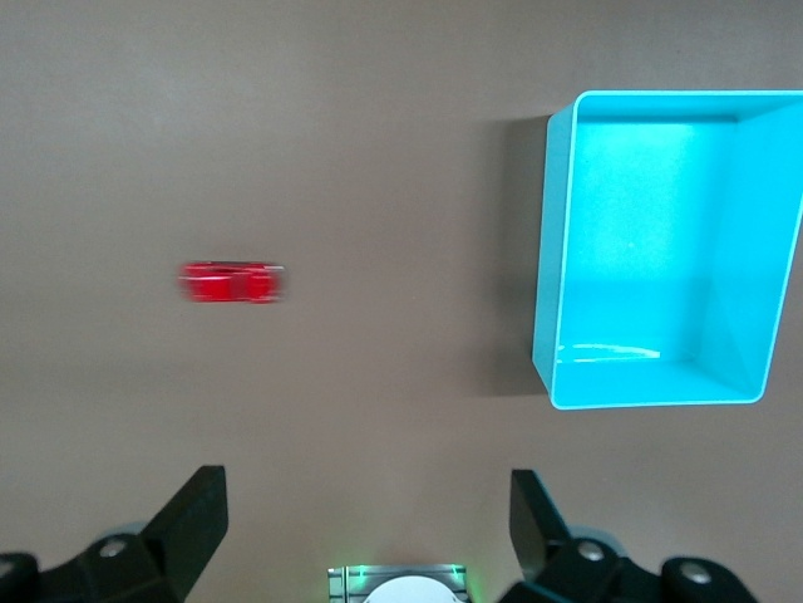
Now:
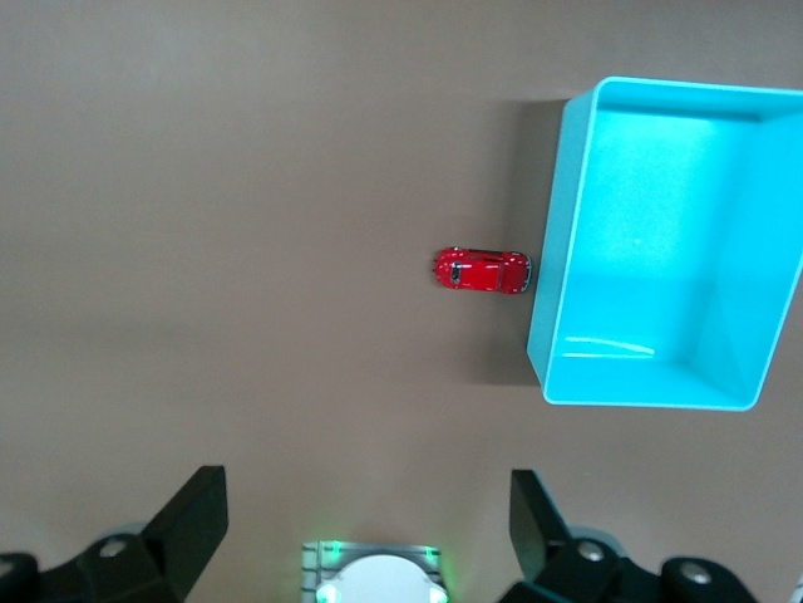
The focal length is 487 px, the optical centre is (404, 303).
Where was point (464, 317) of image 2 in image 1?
[468, 331]
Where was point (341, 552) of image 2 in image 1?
[367, 576]
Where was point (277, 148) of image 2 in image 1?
[277, 183]
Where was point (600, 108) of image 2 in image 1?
[581, 121]
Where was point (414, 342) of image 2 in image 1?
[421, 359]
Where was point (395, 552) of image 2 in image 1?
[421, 572]
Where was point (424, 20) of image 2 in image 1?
[407, 53]
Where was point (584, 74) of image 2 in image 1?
[563, 91]
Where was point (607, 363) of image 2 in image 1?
[613, 367]
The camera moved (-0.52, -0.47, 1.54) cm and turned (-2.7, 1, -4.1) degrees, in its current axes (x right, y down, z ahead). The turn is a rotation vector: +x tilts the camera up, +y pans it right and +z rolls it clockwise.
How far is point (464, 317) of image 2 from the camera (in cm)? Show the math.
In image 1: (468, 331)
Lens distortion: small
Corrected for the turn = (468, 331) rotated by (2.7, -1, 4.1) degrees = (458, 312)
Disparity in x = 458 − 464 = -6 px, too small to triangulate
Estimated depth ≈ 55.6 cm
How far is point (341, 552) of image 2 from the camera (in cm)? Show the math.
In image 1: (367, 576)
Lens distortion: small
Corrected for the turn = (367, 576) rotated by (2.7, -1, 4.1) degrees = (341, 544)
Disparity in y = 544 − 552 = -8 px, too small to triangulate
Estimated depth ≈ 67.4 cm
